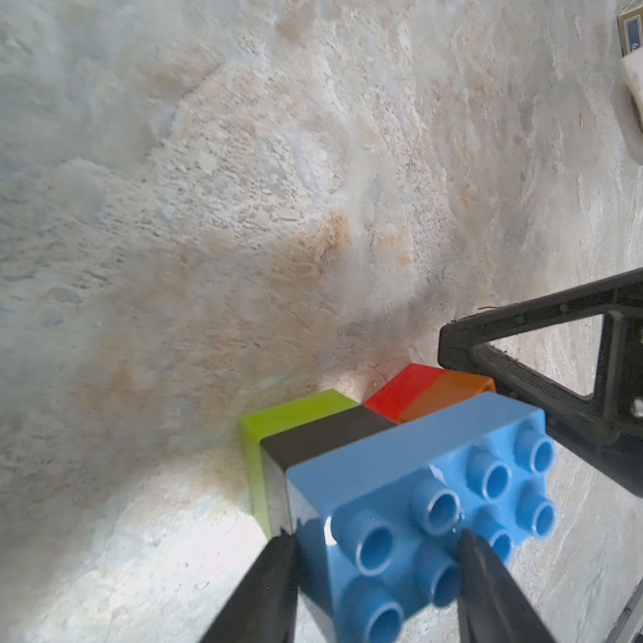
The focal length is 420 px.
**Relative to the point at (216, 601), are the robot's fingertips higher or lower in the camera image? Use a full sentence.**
The robot's fingertips are higher in the camera image.

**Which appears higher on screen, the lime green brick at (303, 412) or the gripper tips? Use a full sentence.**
In the shot, the lime green brick at (303, 412) appears higher than the gripper tips.

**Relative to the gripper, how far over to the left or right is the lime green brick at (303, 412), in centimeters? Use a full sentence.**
The side-to-side move that centers the gripper on the lime green brick at (303, 412) is 2.2cm to the left.

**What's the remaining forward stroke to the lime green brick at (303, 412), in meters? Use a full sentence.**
Along where the gripper points, the separation between its tips and the lime green brick at (303, 412) is 0.033m.

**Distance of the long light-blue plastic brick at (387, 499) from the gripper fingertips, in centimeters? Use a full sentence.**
The distance separating the long light-blue plastic brick at (387, 499) from the fingertips is 2.4cm.

